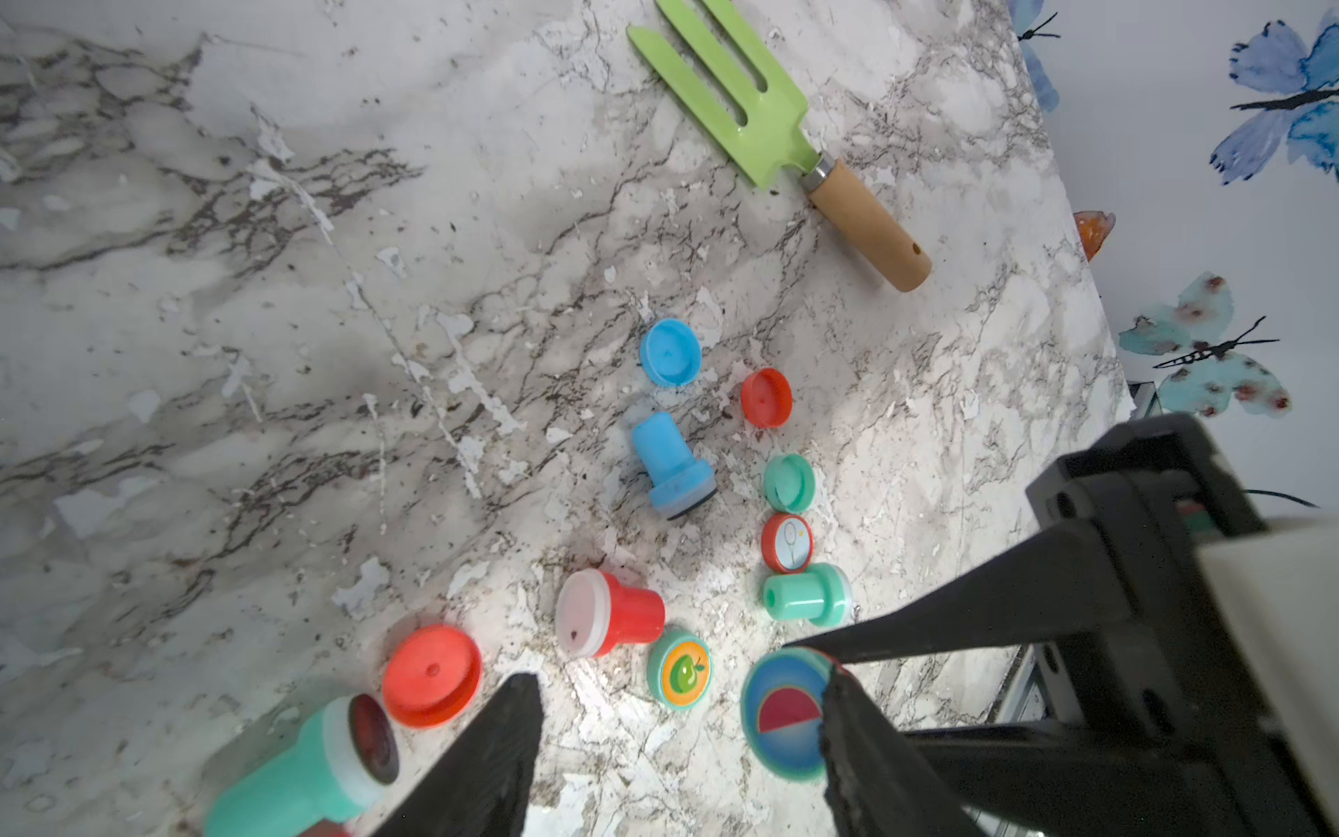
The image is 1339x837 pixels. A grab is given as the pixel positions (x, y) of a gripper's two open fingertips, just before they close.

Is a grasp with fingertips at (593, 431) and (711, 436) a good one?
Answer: Yes

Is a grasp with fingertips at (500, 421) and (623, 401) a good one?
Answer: No

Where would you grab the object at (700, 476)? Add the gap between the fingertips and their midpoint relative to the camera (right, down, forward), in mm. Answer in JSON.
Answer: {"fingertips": [[612, 487], [699, 444]], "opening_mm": 43, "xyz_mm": [-7, 14, 188]}

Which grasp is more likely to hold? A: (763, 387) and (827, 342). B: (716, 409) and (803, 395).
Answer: B

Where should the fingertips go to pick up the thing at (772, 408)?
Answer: [[718, 403], [801, 398]]

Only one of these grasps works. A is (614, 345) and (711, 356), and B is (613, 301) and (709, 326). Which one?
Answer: A

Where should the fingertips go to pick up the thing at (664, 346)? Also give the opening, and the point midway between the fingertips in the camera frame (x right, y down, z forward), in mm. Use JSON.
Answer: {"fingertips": [[642, 299], [688, 412]], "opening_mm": 49, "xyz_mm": [-4, -28, 200]}

